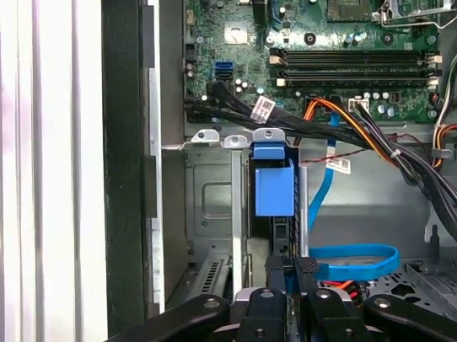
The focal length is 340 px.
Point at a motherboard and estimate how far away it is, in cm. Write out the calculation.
Position in the image: (283, 25)
Endpoints: (186, 27), (436, 30)
Apparent span = sqrt((436 - 186)**2 + (30 - 27)**2) = 250 px
Physical span ~ 24.4 cm
Depth = focal length * physical span / apparent span = 340 * 24.4 / 250 = 33.2 cm
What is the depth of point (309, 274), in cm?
13.7
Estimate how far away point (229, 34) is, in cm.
32.3
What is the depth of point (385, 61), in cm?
31.7
